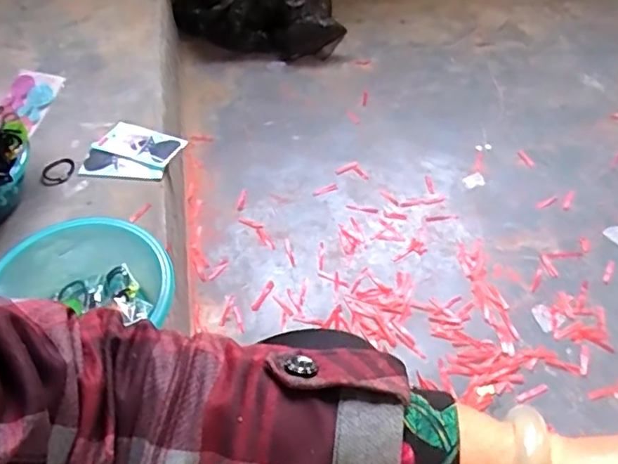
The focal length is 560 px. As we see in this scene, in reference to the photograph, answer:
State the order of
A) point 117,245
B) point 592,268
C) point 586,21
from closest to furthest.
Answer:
point 117,245, point 592,268, point 586,21

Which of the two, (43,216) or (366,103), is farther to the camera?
(366,103)

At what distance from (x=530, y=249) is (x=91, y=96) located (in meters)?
0.833

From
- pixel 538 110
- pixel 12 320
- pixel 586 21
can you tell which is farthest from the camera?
pixel 586 21

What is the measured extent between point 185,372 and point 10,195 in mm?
653

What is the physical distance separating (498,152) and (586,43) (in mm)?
483

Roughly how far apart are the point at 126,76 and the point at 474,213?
0.705 meters

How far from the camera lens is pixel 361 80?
4.281ft

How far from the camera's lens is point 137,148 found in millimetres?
896

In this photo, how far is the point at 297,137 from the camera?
1.202 meters

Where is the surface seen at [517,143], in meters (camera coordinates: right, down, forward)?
(0.427, -0.181, 1.183)

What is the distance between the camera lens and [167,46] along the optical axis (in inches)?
45.88

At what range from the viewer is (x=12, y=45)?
112.8cm

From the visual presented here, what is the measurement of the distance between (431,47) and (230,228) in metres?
0.732

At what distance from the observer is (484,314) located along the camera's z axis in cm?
91.9

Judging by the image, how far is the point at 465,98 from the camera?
1.282m

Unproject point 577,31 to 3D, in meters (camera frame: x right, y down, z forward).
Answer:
(0.667, -0.498, 1.446)

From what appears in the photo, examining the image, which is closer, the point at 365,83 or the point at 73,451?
the point at 73,451

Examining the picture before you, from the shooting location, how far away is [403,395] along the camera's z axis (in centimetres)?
26.6

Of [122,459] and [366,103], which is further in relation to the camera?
[366,103]

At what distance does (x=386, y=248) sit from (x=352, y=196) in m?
0.139

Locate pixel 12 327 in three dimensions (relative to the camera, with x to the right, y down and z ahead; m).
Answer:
(-0.129, 0.041, 0.237)

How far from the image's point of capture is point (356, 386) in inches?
10.48
